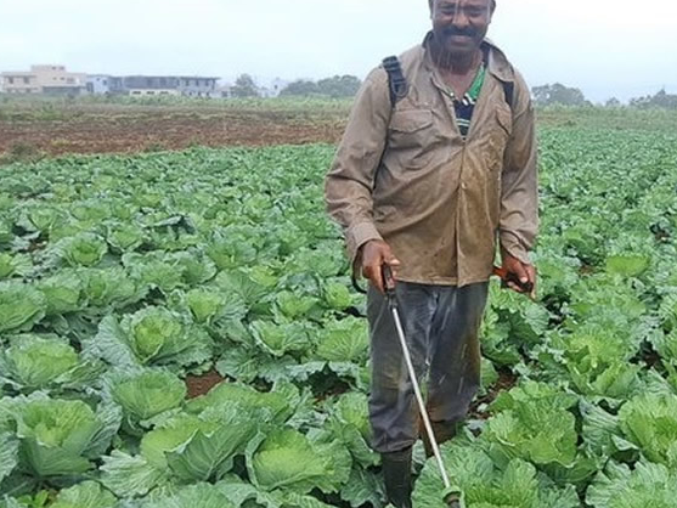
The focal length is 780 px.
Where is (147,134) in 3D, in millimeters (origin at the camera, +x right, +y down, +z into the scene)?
(-7395, -4691, 31103)

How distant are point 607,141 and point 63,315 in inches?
1039

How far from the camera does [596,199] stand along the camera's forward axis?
11444mm

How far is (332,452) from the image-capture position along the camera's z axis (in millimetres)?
2957

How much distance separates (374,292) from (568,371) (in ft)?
5.56

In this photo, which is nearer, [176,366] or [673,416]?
[673,416]

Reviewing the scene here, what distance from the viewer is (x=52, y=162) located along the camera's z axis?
17.0 m

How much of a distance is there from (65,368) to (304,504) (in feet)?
5.33

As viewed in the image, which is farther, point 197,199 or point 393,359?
point 197,199

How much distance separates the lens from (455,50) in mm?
2736

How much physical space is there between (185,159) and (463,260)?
16.1 m

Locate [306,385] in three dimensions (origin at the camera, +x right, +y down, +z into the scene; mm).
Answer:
(-168, 730, 4366)

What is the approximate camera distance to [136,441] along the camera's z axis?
11.4ft

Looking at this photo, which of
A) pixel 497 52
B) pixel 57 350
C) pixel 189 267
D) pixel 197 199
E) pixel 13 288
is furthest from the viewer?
pixel 197 199

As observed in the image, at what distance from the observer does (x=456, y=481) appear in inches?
105

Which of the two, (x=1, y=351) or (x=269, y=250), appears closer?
(x=1, y=351)

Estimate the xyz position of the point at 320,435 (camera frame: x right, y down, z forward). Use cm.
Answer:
(-7, 74, 320)

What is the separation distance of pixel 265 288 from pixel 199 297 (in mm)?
878

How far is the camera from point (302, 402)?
3597 millimetres

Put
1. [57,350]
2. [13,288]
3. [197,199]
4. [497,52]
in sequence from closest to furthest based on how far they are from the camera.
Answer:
[497,52] < [57,350] < [13,288] < [197,199]

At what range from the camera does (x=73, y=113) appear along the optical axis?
43.8m

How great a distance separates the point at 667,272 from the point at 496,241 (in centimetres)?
406

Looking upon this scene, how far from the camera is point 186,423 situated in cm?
290
